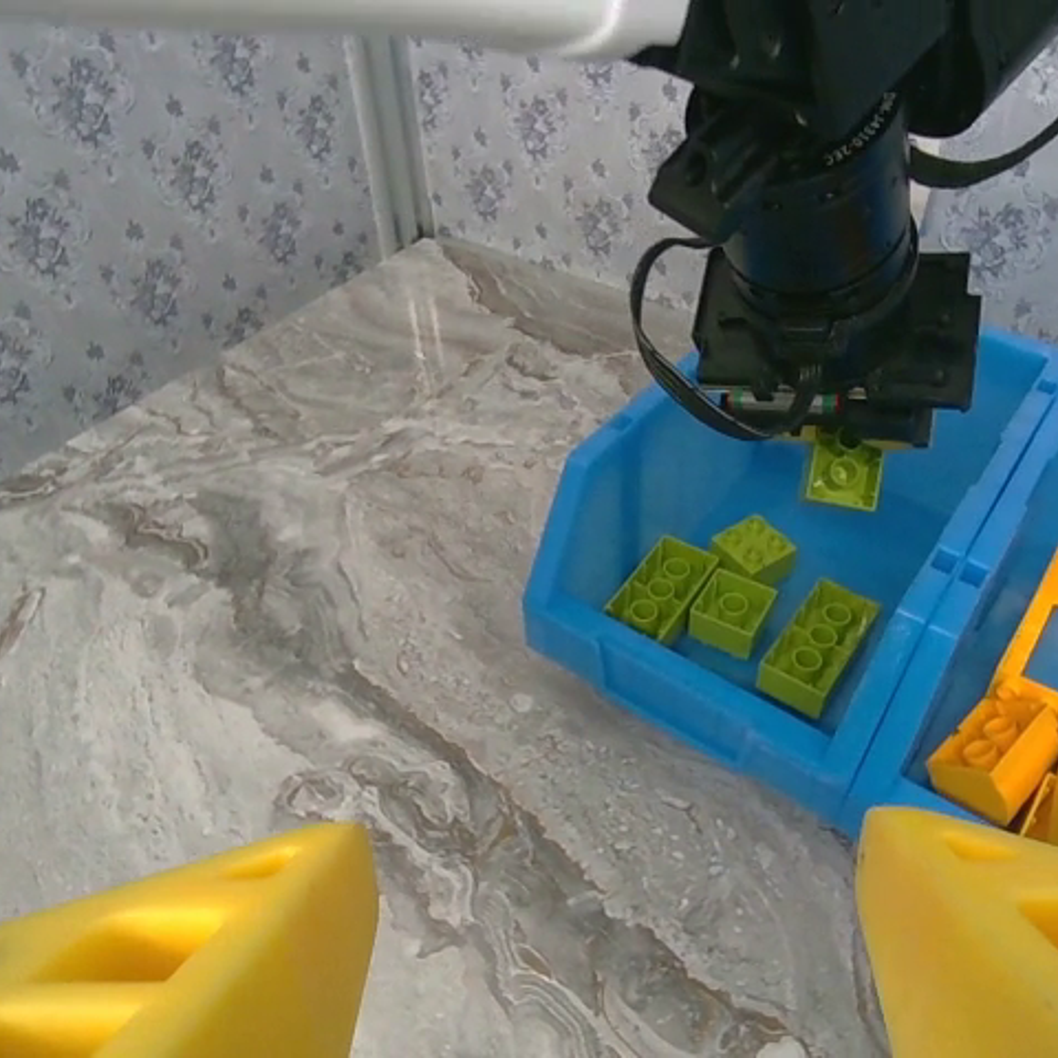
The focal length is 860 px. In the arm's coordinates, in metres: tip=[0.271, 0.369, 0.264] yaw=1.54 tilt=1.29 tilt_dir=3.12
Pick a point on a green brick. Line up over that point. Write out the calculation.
Green brick: pixel (657, 594)
Going straight down, the gripper lands: below the picture
Offset right in the picture ~ 0.021 m
Offset up in the picture ~ 0.247 m
Picture right, in the arm's axes = (cos(yaw), sin(yaw)) = (cos(1.54), sin(1.54)) = (0.031, 1.000)
Picture up, in the arm's axes = (-sin(yaw), cos(yaw)) = (-1.000, 0.031)
Move = offset right * picture right + offset up * picture up = 0.021 * (0.031, 1.000) + 0.247 * (-1.000, 0.031) = (-0.246, 0.029) m
Goal = tip + move = (0.271, 0.369) + (-0.246, 0.029) = (0.025, 0.398) m
Distance to move = sqrt((-0.246)**2 + 0.029**2) = 0.248 m
Lined up already (within 0.02 m)? 0.248 >= 0.02, so no
